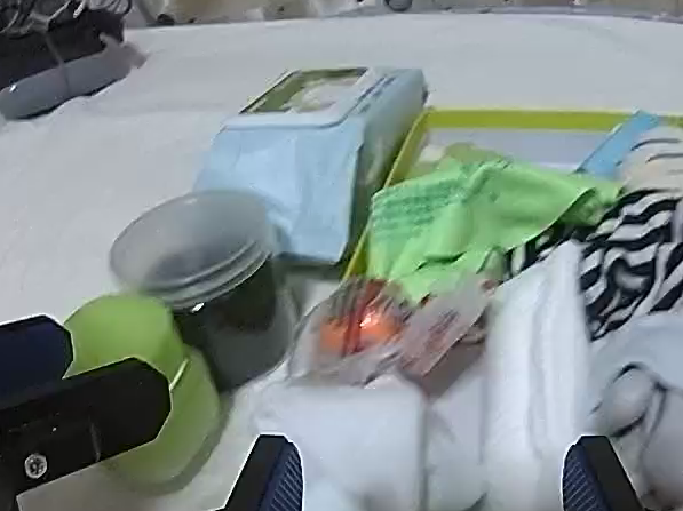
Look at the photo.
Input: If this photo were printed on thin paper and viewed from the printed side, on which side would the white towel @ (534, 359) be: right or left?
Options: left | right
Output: right
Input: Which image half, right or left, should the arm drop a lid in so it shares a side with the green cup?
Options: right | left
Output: left
